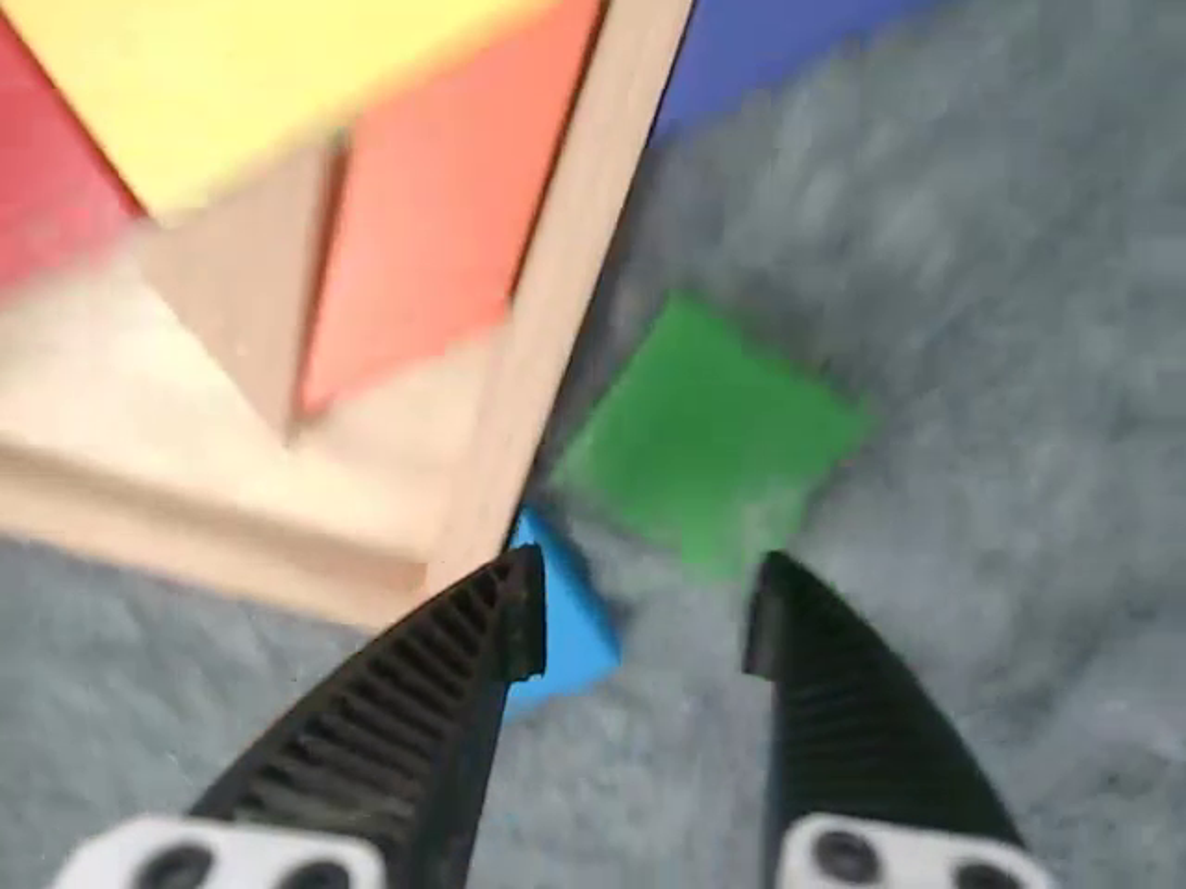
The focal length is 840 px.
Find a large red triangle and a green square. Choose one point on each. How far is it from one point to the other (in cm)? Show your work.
Large red triangle: at (451, 162), depth ≈ 11.9 cm
Green square: at (706, 449), depth ≈ 14.6 cm
Offset across the image ≈ 5.7 cm
Depth offset = 14.6 - 11.9 = 2.7 cm
Straight-line distance = √(offset across the image² + depth offset²) = √(5.7² + 2.7²) = 6.3 cm
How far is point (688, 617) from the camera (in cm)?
16.4
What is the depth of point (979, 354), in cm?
13.9
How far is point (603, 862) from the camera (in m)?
0.192
